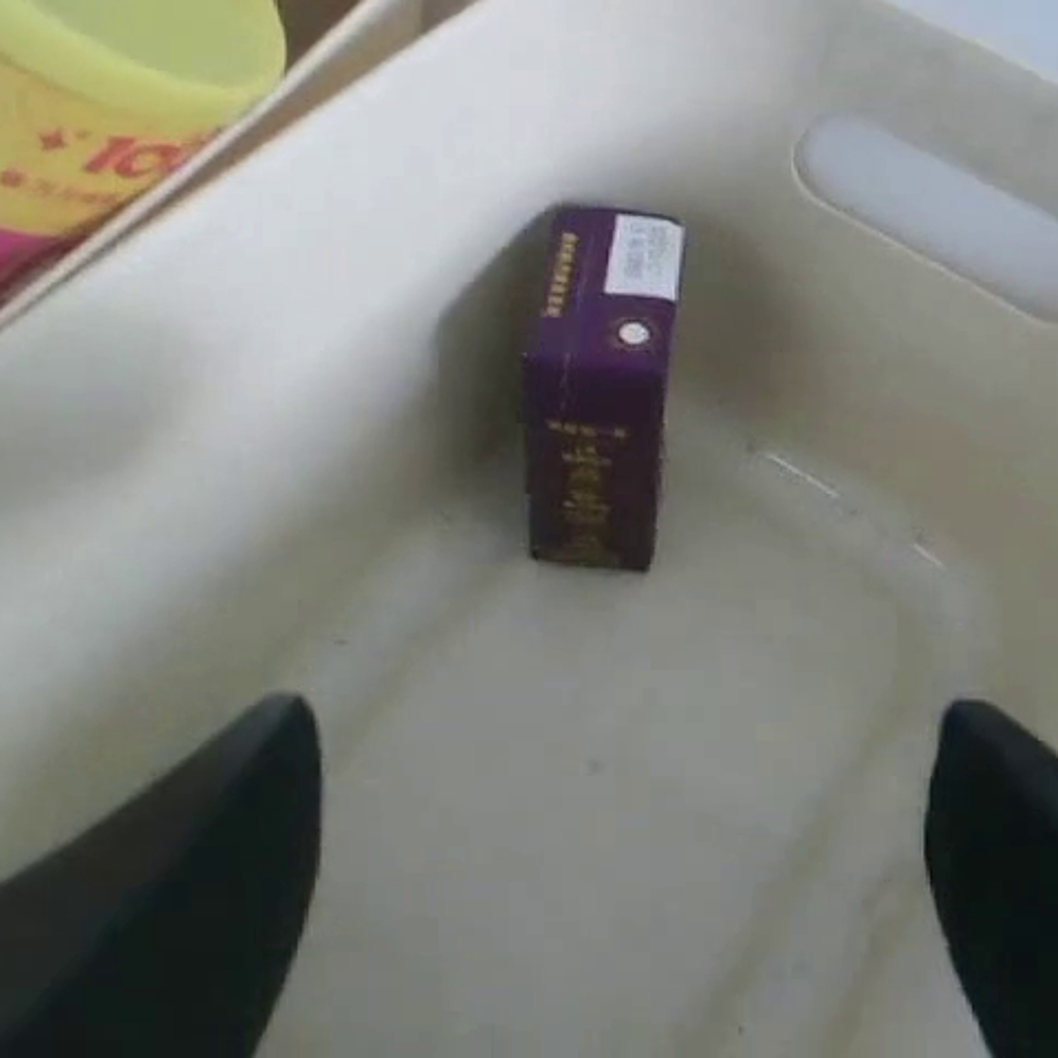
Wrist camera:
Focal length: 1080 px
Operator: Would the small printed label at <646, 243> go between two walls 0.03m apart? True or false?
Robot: True.
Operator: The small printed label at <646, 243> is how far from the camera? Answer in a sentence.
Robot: The camera sees the small printed label at <646, 243> at a depth of 23.8cm.
